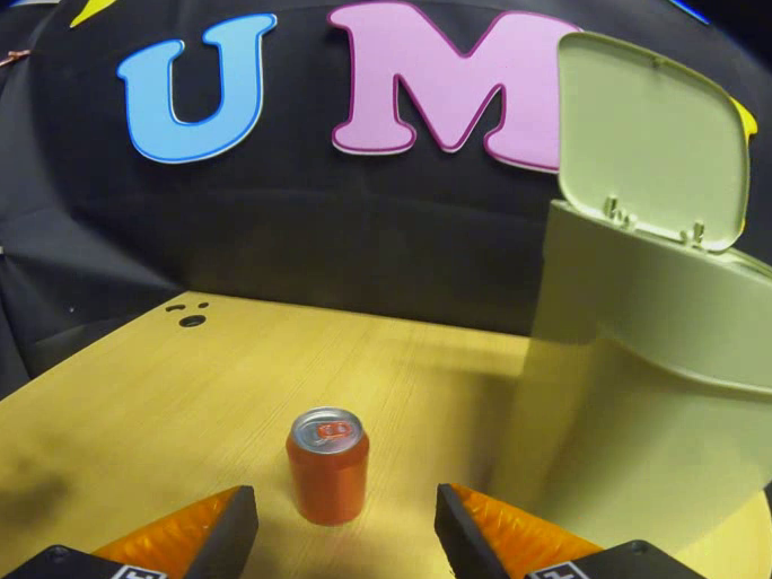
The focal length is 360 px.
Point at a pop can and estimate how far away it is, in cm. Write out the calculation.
Position in the image: (325, 446)
Edges: (290, 466), (366, 466)
Size in the image = 366 - 290 = 76 px
Actual size ~ 5.5 cm
Distance from the camera = focal length * actual size / size in the image = 360 * 5.5 / 76 = 26.1 cm
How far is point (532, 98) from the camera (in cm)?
31.3
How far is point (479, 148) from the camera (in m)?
0.390
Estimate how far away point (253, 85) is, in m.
0.395
